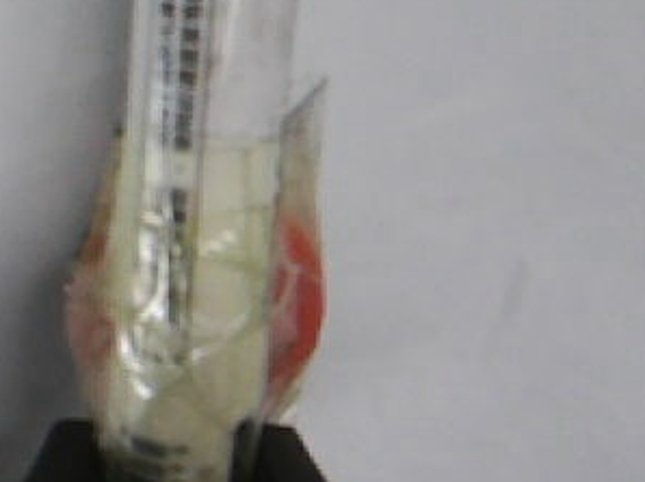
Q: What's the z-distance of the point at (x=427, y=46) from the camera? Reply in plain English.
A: The point at (x=427, y=46) lies at roughly 0.137 m from the camera.
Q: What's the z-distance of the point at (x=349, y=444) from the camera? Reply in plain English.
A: The point at (x=349, y=444) lies at roughly 0.169 m from the camera.
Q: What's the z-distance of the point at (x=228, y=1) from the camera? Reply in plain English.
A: The point at (x=228, y=1) lies at roughly 0.093 m from the camera.
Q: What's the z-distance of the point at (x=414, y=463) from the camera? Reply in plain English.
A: The point at (x=414, y=463) lies at roughly 0.177 m from the camera.
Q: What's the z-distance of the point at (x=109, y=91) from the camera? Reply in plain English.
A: The point at (x=109, y=91) lies at roughly 0.121 m from the camera.
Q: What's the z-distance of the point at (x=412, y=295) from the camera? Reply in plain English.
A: The point at (x=412, y=295) lies at roughly 0.158 m from the camera.
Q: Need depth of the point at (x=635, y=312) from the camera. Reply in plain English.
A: The point at (x=635, y=312) appears at a camera distance of 0.177 m.
